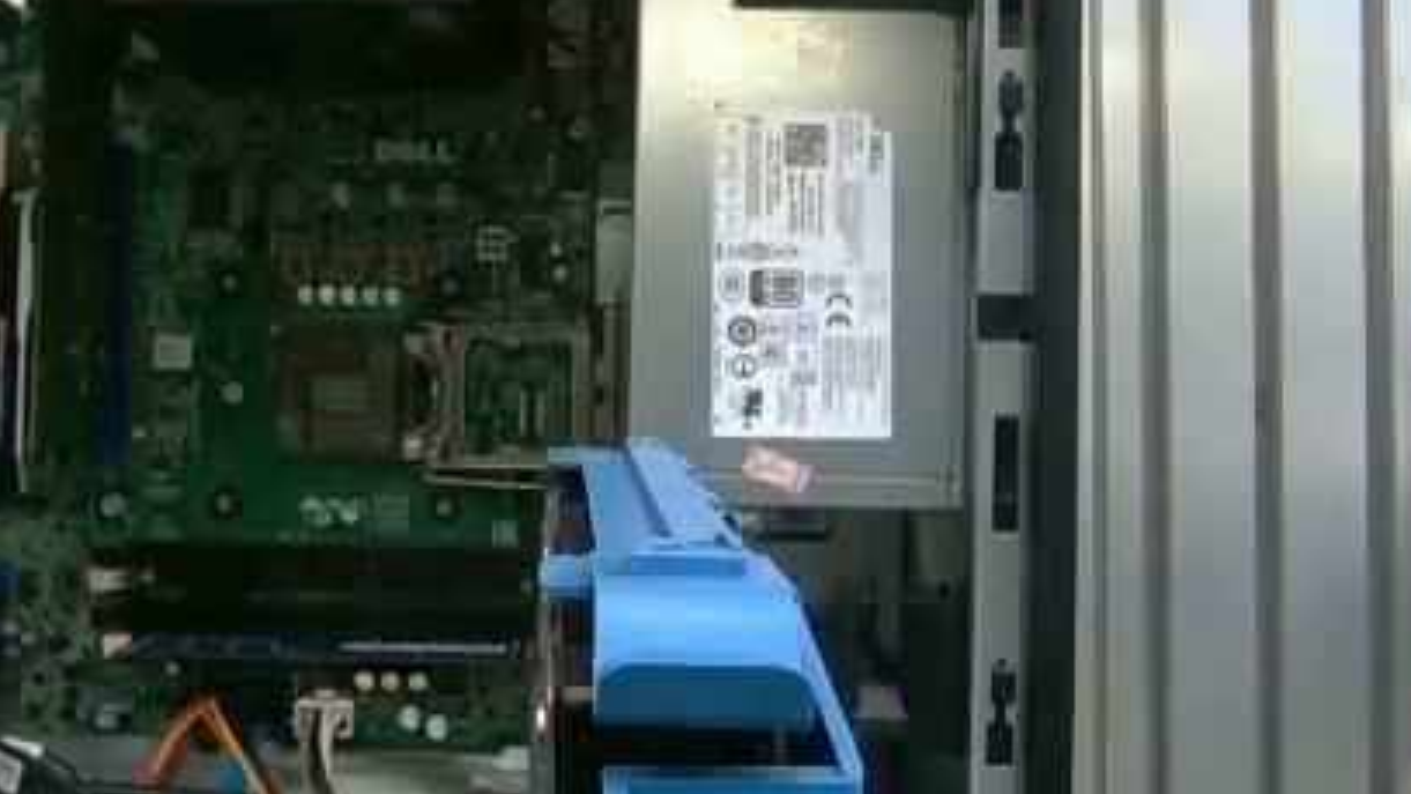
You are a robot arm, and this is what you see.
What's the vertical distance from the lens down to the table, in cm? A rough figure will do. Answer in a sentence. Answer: The camera is at 49 centimetres.
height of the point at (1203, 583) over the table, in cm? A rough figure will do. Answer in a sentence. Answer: Its height is 0 centimetres.
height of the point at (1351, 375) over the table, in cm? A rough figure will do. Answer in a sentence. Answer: Its height is 0 centimetres.
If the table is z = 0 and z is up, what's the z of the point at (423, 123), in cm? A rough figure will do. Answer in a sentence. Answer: It's 2 centimetres up.
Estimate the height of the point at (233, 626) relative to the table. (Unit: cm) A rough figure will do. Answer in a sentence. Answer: It's 3 centimetres up.
